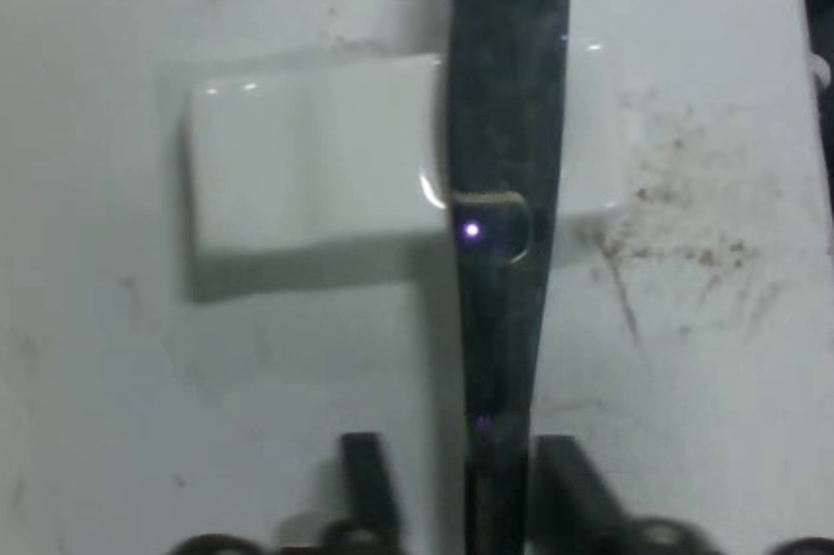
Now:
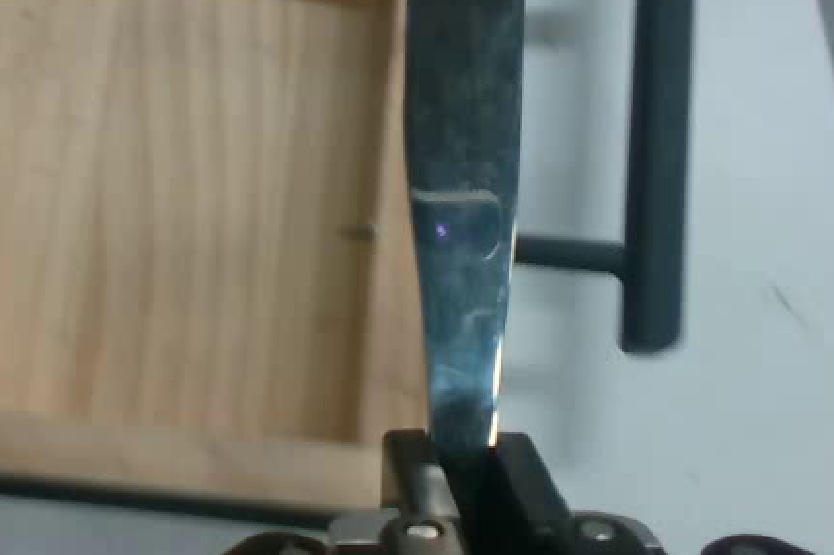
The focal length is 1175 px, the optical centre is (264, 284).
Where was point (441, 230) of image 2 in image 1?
moved
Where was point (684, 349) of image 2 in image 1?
out of view
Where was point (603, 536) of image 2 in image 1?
on the gripper
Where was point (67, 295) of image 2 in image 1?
out of view
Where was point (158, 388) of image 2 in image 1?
out of view
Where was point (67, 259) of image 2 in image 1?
out of view
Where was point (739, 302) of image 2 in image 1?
out of view
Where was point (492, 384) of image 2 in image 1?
moved
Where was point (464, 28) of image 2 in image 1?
moved
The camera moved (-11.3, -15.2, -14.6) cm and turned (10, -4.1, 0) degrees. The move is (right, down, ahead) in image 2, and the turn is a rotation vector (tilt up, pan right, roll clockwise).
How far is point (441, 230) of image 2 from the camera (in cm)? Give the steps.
In image 1: it moved, so can't triangulate
Depth ≈ 17.6 cm
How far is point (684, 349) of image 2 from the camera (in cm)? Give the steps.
In image 1: out of view, so can't triangulate
Depth ≈ 39.2 cm
